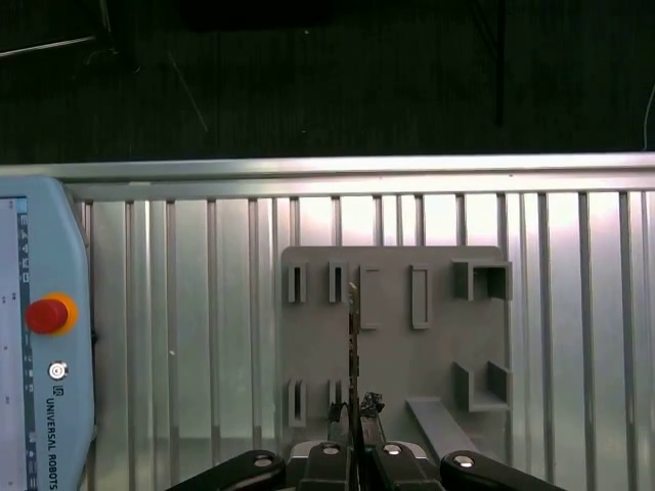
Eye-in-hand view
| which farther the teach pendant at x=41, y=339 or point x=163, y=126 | point x=163, y=126 |
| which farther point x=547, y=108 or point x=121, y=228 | point x=547, y=108 |
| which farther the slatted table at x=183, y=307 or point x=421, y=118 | point x=421, y=118 |
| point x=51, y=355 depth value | 351 millimeters |
